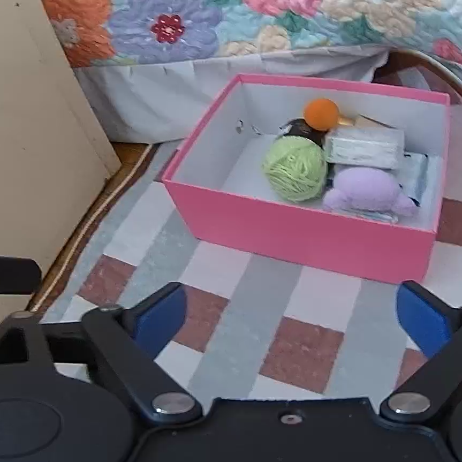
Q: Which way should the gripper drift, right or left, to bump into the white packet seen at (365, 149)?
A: right
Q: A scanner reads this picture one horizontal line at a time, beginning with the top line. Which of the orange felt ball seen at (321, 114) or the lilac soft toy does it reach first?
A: the orange felt ball
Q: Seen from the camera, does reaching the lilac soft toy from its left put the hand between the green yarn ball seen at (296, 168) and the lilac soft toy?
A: yes
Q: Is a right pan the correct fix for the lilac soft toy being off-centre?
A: yes
